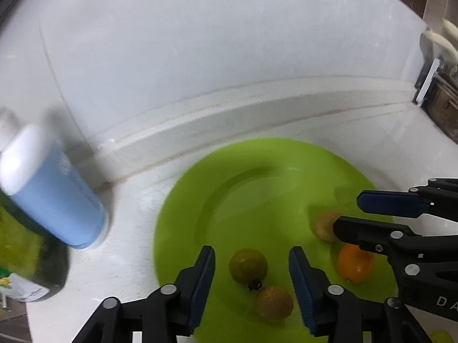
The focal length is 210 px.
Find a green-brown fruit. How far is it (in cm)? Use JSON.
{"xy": [248, 265], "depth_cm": 13.7}
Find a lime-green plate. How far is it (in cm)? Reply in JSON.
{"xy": [248, 186], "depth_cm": 20.3}
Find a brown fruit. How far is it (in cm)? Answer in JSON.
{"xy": [274, 303], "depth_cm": 12.4}
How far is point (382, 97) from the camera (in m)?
0.33
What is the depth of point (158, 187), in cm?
20.7
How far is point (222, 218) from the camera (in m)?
0.18
